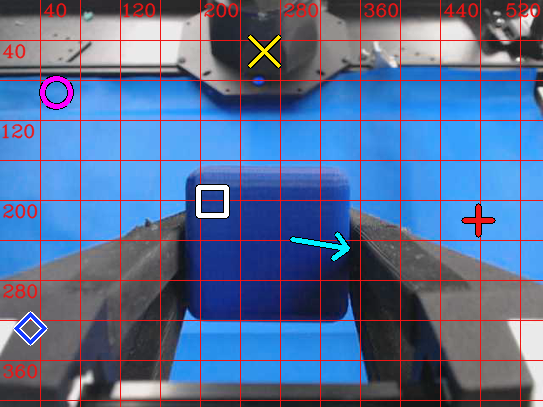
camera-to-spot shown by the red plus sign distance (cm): 49.1
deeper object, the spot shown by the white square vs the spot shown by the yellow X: spot shown by the yellow X
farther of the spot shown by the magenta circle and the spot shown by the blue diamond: spot shown by the magenta circle
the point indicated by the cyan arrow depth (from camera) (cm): 13.9
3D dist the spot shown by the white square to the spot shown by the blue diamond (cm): 5.8
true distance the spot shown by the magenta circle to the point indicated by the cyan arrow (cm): 53.7
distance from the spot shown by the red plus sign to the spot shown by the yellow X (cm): 27.3
